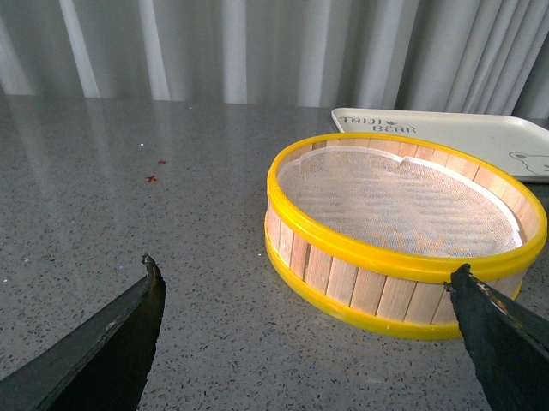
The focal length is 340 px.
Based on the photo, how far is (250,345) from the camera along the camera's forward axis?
8.63 inches

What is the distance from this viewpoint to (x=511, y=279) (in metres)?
0.220

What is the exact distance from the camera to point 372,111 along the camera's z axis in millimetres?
668

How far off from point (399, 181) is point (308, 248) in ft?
0.598

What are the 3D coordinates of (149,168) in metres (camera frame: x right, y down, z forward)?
(-0.159, -0.054, 0.436)

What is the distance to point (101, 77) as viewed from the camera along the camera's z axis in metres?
0.680

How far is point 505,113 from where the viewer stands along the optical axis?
72.1 centimetres

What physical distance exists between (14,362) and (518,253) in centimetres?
31.4

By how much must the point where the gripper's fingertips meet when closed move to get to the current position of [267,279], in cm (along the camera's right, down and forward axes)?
(-1.4, 3.3, 17.0)

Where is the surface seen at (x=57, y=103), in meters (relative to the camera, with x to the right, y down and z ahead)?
(-0.426, -0.212, 0.669)

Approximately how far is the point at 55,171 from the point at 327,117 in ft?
1.531

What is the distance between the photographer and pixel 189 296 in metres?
0.253

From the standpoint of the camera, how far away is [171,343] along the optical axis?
21.8 centimetres

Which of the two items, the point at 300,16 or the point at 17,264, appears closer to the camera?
the point at 17,264

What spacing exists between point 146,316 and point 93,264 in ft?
0.747

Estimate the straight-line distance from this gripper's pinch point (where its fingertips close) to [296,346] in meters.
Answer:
0.136

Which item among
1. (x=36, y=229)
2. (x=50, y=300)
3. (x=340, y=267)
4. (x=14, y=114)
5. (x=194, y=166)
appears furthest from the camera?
(x=14, y=114)

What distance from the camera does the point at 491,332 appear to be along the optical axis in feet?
0.271

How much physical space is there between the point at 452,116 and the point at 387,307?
59.0cm

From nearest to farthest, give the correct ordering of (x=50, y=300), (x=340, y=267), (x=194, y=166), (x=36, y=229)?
(x=340, y=267) → (x=50, y=300) → (x=36, y=229) → (x=194, y=166)

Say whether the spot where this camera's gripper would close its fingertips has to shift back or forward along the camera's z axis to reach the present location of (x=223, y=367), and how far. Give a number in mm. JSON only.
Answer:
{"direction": "forward", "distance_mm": 103}

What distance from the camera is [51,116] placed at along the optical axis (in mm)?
602

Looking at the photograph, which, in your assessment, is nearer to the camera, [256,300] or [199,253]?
[256,300]

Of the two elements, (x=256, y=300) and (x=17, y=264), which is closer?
(x=256, y=300)

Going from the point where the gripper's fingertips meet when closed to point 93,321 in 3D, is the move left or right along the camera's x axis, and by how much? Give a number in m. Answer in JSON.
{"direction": "left", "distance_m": 0.048}

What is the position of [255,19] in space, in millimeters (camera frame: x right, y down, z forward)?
(-34, -348, 618)

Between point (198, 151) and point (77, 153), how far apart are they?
0.540 feet
